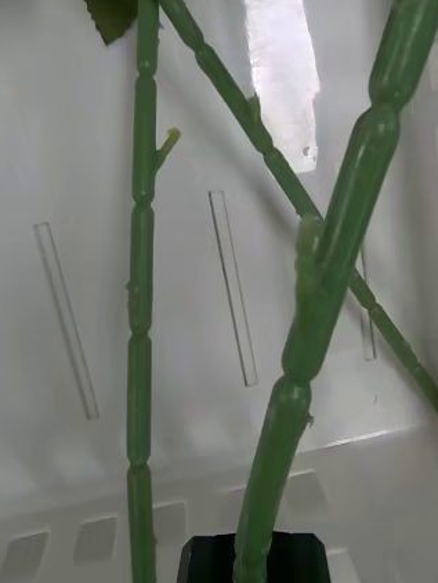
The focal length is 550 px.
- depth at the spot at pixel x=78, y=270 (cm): 18.9
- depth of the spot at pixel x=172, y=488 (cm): 20.7
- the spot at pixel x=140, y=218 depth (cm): 18.5
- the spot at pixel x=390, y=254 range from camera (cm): 19.4
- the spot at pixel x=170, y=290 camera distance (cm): 19.2
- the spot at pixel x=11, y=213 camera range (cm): 18.2
